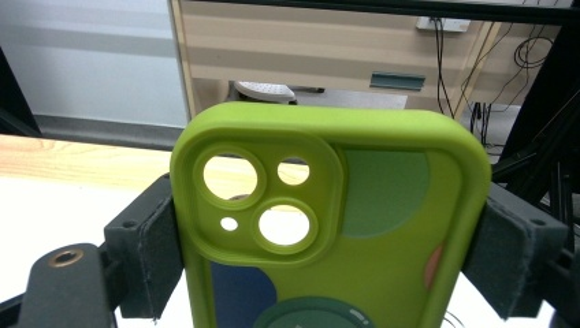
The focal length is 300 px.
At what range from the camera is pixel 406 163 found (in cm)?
6.2

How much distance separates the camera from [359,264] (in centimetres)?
7.3

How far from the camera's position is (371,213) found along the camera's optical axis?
68mm

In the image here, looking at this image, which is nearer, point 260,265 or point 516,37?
point 260,265

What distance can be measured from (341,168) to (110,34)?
146.6 centimetres

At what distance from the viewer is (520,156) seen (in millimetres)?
1005

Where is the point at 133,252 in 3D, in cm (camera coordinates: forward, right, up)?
(6.1, -3.2, -1.8)

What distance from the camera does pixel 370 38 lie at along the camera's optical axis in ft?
3.722

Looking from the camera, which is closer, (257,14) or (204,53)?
(257,14)

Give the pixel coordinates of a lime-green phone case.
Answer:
(328, 233)

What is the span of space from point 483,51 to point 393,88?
34.0 cm

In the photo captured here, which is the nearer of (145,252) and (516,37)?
(145,252)

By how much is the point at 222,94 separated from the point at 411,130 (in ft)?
6.013

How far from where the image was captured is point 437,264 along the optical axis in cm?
7.1

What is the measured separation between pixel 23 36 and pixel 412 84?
5.378ft

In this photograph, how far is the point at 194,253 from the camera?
75 mm

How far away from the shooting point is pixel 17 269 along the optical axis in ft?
0.659

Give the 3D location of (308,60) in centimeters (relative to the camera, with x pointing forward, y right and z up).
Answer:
(121.5, 7.9, 42.2)
